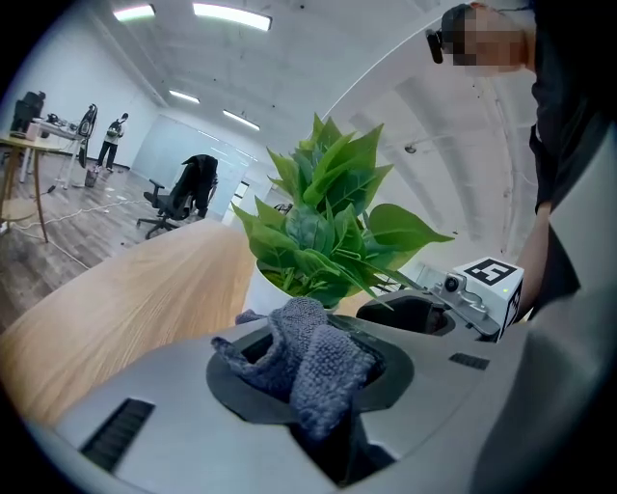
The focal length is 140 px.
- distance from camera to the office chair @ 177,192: 1.28 m.
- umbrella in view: No.
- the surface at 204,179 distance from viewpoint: 1.45 m.
